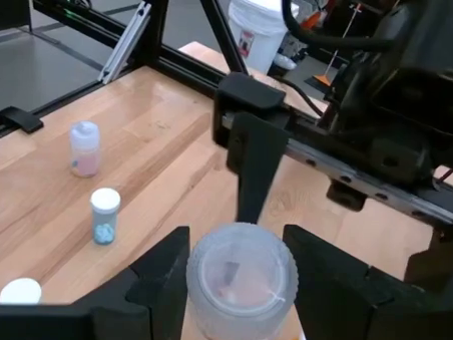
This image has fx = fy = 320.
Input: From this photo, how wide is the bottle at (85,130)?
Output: 3.0 centimeters
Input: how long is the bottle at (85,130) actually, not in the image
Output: 6.5 centimeters
